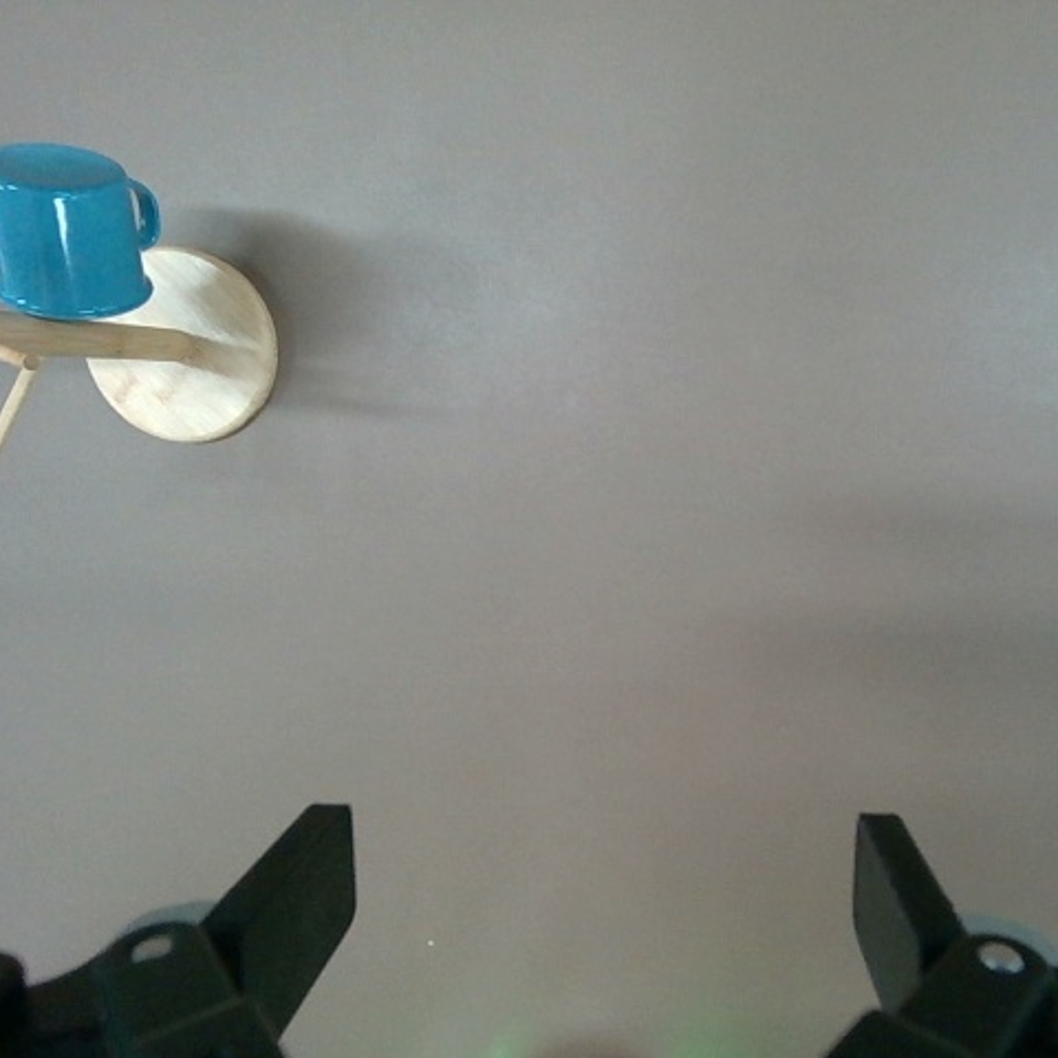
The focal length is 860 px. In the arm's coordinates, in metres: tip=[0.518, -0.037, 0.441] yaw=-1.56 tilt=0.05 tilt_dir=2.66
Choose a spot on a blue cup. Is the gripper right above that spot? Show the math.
Blue cup: at (71, 225)
Going straight down, the gripper lands at: (660, 542)
Offset right in the picture ≈ -0.292 m
Offset up in the picture ≈ 0.188 m
Picture right, in the arm's axes = (cos(yaw), sin(yaw)) = (cos(-1.56), sin(-1.56)) = (0.011, -1.000)
Picture up, in the arm's axes = (-sin(yaw), cos(yaw)) = (1.000, 0.011)
Move = offset right × picture right + offset up × picture up = -0.292 × (0.011, -1.000) + 0.188 × (1.000, 0.011) = (0.185, 0.294) m
New position = tip + move = (0.518, -0.037) + (0.185, 0.294) = (0.703, 0.257) m
Length of the move = √(0.185² + 0.294²) = 0.347 m
Lined up (within 0.02 m)? 0.347 ≥ 0.02, so no
